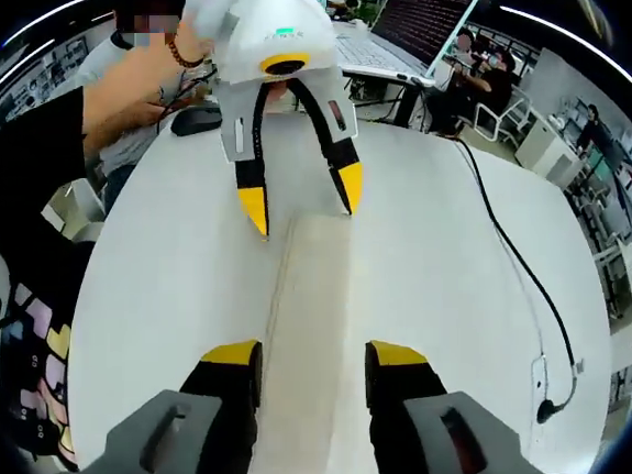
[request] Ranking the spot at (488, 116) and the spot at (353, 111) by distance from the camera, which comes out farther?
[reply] spot at (488, 116)
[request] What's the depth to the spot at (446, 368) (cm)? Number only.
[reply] 17.1
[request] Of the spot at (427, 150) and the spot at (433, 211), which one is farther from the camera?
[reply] spot at (427, 150)
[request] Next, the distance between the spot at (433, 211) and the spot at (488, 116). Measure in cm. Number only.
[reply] 181.9
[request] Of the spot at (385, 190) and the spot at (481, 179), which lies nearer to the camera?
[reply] spot at (385, 190)
